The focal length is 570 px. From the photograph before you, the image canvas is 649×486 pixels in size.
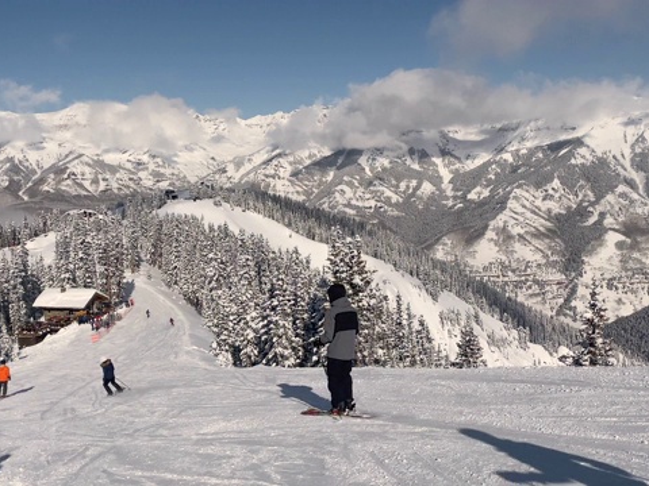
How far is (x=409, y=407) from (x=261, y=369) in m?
12.5

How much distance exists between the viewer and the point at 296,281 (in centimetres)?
5111

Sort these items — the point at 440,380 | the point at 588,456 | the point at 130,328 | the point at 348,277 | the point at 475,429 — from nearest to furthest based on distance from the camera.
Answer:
the point at 588,456 < the point at 475,429 < the point at 440,380 < the point at 348,277 < the point at 130,328

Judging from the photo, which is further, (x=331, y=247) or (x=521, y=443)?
(x=331, y=247)

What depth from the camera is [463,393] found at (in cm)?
1483

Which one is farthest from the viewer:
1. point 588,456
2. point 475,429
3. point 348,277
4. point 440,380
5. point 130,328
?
point 130,328

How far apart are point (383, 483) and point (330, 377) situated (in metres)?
4.55

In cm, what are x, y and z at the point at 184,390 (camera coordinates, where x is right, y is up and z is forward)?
(-482, -512, 1988)

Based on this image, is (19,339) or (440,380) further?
(19,339)

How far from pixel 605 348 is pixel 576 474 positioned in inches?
1515

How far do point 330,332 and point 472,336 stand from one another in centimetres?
4844

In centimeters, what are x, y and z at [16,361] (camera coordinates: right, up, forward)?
(-2793, -1079, 5309)

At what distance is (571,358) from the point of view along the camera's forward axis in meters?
50.2

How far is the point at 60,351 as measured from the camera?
180 ft

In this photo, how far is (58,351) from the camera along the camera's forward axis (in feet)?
180

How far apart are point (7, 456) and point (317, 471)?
27.6 feet

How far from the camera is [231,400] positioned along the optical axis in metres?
16.9

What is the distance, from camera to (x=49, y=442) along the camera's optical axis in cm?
1432

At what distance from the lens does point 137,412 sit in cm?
1684

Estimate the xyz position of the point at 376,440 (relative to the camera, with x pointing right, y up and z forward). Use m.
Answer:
(0.97, -3.67, 10.47)

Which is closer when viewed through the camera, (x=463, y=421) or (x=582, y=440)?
(x=582, y=440)

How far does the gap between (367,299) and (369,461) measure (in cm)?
3226

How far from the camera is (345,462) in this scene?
941 cm
